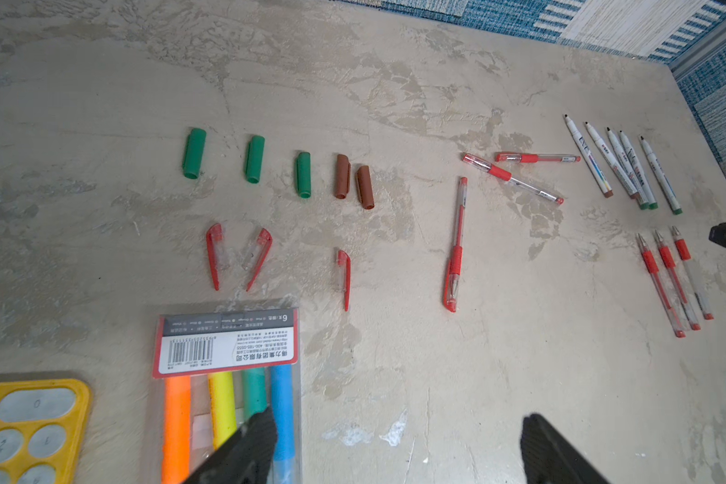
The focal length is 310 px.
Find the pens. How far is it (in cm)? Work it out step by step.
Position in the image: (659, 175)
Opposite edges: (641, 136), (679, 213)
Apparent size = sqrt((679 - 641)^2 + (213 - 136)^2) = 86 px
Physical size ≈ 13.4 cm
Depth = focal length * physical size / apparent size = 310 * 13.4 / 86 = 48.3 cm
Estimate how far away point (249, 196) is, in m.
0.28
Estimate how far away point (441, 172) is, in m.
0.35
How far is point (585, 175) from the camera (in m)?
0.44
